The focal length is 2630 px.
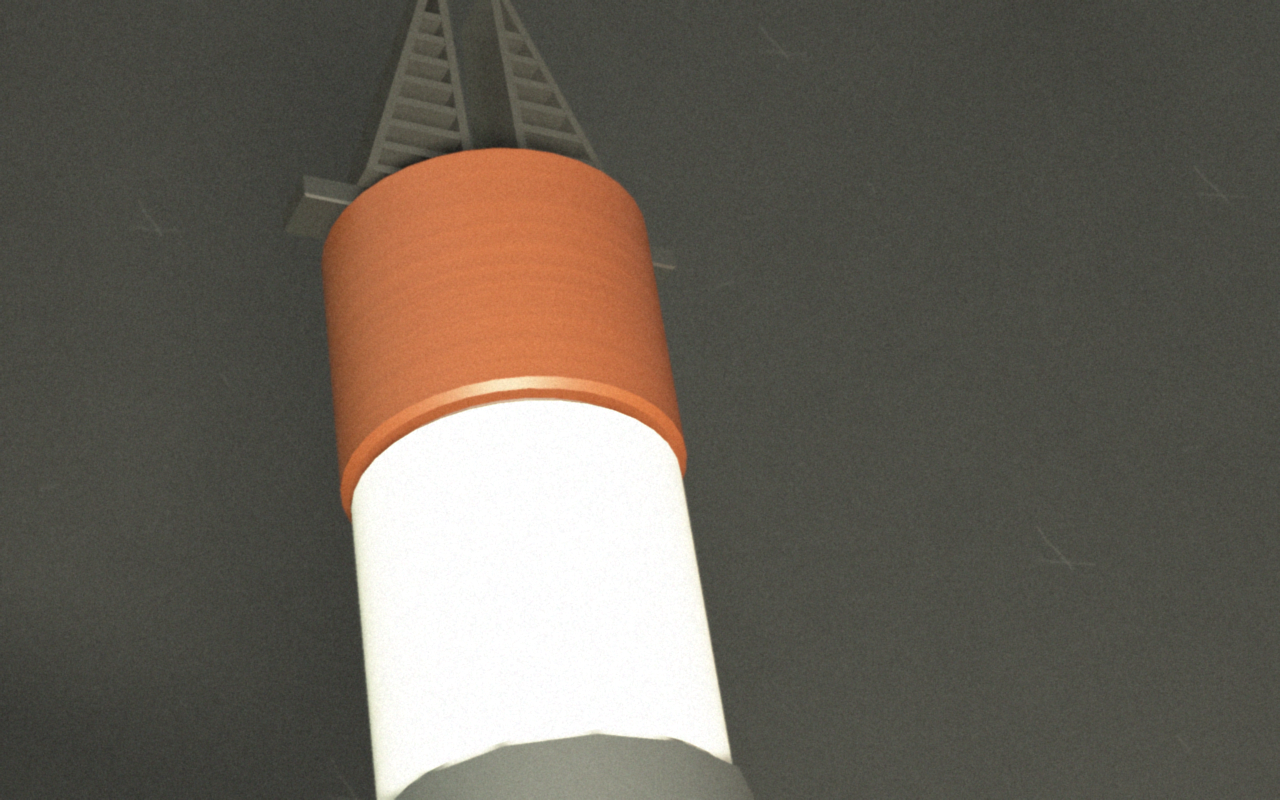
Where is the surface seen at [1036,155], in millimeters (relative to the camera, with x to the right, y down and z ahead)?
(284, -175, 1889)

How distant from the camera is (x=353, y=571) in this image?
1687mm

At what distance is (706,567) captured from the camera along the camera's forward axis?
66.42 inches

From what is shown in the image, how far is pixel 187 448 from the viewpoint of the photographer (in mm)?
1743

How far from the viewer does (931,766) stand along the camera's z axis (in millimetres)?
1603

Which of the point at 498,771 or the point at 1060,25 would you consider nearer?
the point at 498,771

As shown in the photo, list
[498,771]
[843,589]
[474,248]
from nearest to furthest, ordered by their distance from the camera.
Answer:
[498,771] < [474,248] < [843,589]

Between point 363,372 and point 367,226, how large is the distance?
0.114 ft

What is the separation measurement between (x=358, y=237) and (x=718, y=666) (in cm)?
112.0

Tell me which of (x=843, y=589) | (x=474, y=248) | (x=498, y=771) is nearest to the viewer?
(x=498, y=771)

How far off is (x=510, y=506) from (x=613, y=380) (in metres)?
0.038

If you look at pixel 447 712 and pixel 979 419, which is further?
pixel 979 419

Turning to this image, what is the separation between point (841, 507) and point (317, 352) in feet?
1.222

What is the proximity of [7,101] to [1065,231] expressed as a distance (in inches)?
30.34

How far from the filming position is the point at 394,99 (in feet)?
1.891

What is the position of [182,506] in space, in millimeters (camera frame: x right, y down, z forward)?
(-298, 69, 1716)

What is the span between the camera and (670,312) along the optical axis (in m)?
1.808

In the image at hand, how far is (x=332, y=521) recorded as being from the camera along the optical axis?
5.607 ft

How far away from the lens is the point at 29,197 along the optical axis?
1.870 meters

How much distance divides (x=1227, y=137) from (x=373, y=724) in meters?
1.497

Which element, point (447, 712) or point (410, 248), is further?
point (410, 248)

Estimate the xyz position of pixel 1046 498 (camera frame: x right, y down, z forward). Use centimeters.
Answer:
(26.5, 6.4, 171.7)

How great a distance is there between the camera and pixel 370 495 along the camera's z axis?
51.9 cm
